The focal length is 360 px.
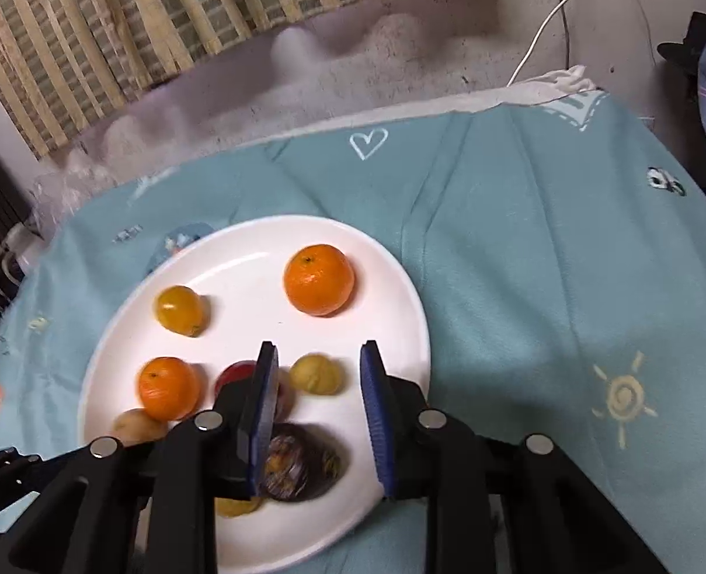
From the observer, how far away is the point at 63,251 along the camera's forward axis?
44.5 cm

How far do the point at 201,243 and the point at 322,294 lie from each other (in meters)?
0.136

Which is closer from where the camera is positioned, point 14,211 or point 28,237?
point 28,237

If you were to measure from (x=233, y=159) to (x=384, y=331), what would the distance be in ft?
1.092

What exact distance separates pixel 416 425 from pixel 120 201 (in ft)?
1.911

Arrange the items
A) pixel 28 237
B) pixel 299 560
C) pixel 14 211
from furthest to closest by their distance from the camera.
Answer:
pixel 14 211
pixel 28 237
pixel 299 560

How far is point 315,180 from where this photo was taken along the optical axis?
0.342m

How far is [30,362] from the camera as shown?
11.91 inches

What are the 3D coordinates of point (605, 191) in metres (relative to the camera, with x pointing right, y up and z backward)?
(0.195, 0.068, -0.218)

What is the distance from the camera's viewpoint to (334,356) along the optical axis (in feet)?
0.714

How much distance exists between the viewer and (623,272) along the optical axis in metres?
0.181

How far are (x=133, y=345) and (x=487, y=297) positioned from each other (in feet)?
0.896

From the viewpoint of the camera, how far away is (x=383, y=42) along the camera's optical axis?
0.705 m

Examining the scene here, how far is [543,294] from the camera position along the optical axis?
19.6 cm

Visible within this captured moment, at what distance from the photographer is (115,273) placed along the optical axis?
0.350m

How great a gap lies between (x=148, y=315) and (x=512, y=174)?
326 mm

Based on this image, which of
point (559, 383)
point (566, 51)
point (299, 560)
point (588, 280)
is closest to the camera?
point (299, 560)

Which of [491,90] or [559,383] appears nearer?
[559,383]

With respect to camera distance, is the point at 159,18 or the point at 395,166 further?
the point at 159,18

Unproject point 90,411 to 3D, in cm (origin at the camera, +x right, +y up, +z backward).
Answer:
(-19.7, -10.1, -20.8)

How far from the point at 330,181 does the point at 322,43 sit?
0.608 metres

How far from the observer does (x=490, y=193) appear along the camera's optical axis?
0.847 ft

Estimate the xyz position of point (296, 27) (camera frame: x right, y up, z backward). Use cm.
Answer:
(-12.0, 60.7, -67.4)
